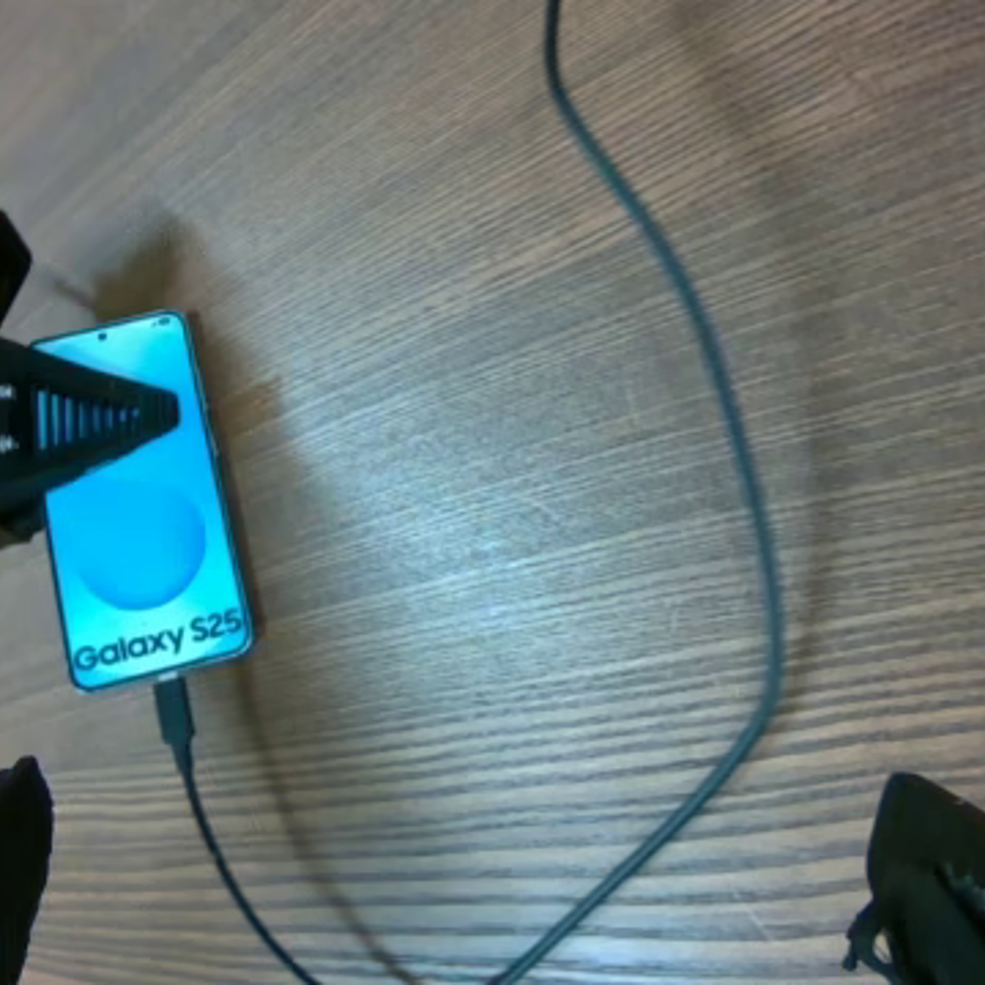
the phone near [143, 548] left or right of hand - left
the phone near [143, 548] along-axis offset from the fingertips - 22.3 centimetres
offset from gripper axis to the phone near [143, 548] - 12.1 centimetres left, 8.8 centimetres down
